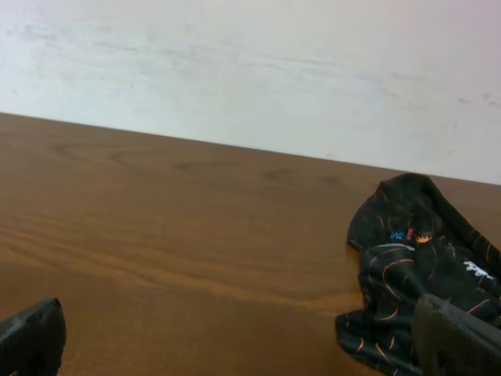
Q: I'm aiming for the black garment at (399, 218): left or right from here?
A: Should be right.
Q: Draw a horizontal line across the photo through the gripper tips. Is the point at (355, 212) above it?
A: Yes.
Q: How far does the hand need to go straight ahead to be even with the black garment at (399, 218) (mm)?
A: 296 mm more.
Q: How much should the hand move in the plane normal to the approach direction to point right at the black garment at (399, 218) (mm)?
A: It's 191 mm right and 125 mm down.
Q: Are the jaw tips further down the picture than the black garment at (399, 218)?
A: Yes.
